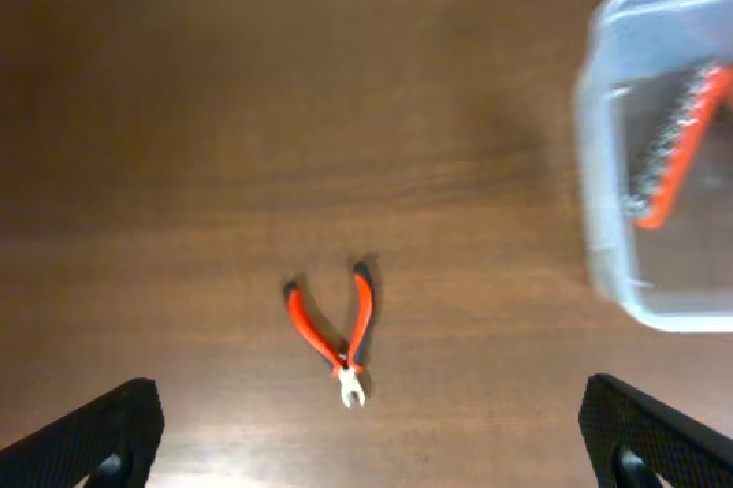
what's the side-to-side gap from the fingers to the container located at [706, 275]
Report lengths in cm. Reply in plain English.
The lateral move that lines the hand up with the container is 23.3 centimeters to the right.
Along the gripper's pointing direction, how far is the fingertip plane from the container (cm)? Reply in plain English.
Ignoring sideways offset, the container is ahead of the fingertips along the approach axis by 19.7 centimeters.
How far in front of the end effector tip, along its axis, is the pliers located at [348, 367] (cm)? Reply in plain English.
Moving straight along its axis, the tool tip reaches the level of the pliers located at [348, 367] after 19.6 centimeters.
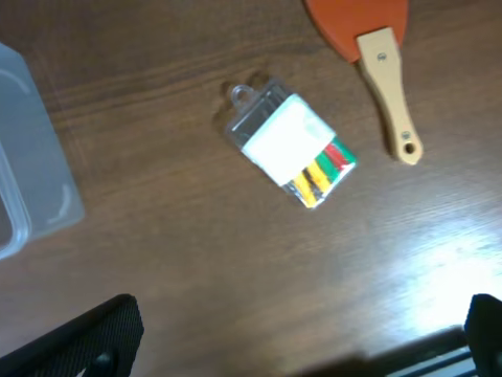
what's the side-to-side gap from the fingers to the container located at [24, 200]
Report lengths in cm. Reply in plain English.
The lateral move that lines the hand up with the container located at [24, 200] is 19.0 centimeters to the left.
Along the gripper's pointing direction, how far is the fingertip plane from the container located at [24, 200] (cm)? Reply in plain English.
Ignoring sideways offset, the container located at [24, 200] is ahead of the fingertips along the approach axis by 13.4 centimeters.
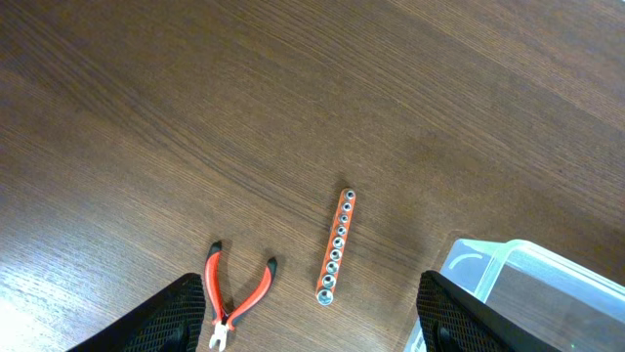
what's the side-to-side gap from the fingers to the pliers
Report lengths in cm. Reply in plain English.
The lateral move that lines the hand up with the pliers is 9.0 centimeters to the left.
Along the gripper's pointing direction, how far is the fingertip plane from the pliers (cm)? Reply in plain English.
Ignoring sideways offset, the pliers are ahead of the fingertips along the approach axis by 15.4 centimeters.
